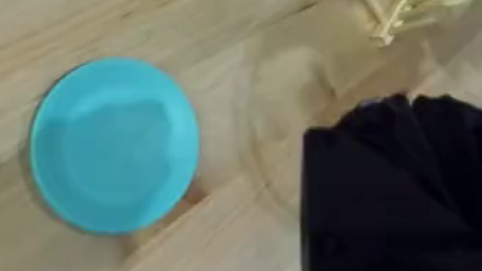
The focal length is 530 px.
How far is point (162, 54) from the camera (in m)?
0.392
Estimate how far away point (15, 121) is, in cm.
32.2
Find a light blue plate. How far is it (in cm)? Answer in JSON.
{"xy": [115, 142], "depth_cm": 35.5}
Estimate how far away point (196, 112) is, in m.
0.402
